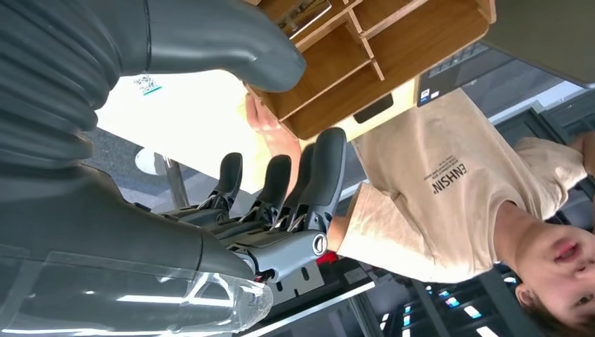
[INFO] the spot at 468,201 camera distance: 0.537 meters
